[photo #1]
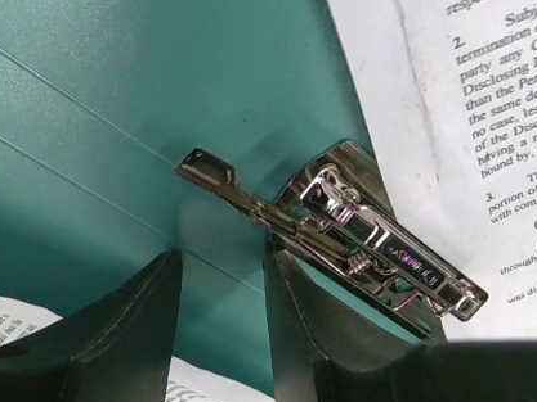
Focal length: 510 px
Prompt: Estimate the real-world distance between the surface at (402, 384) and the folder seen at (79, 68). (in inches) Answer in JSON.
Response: {"answer_in": 4.1}

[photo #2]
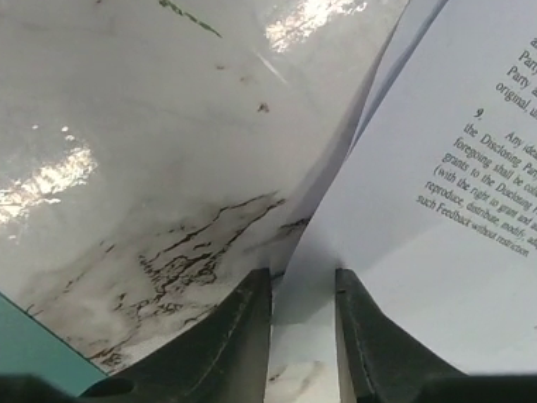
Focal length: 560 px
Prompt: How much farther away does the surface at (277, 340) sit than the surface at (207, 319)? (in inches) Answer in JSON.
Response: {"answer_in": 2.3}

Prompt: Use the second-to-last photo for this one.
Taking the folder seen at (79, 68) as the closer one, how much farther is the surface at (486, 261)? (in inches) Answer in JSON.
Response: {"answer_in": 1.9}

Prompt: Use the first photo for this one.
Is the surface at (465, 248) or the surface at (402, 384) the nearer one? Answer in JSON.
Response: {"answer": "surface at (402, 384)"}

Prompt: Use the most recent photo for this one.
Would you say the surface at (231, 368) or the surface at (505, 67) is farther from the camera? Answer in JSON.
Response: {"answer": "surface at (505, 67)"}

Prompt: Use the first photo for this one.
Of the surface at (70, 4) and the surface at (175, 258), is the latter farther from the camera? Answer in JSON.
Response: {"answer": true}

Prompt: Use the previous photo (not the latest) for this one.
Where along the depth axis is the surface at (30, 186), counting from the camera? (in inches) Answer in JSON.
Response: {"answer_in": 5.2}

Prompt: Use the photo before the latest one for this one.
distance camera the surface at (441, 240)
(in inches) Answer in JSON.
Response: {"answer_in": 6.2}

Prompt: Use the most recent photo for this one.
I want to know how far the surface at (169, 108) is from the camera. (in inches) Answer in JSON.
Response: {"answer_in": 4.9}

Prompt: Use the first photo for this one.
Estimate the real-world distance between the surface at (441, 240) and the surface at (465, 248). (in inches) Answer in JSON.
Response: {"answer_in": 0.4}

